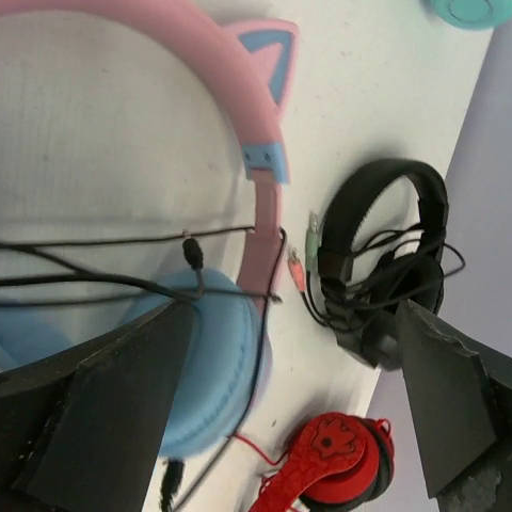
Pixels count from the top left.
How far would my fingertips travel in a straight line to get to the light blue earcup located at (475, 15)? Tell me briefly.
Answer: roughly 297 millimeters
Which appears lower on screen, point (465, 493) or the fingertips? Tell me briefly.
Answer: Point (465, 493) is lower in the image.
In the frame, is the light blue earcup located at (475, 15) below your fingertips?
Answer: no
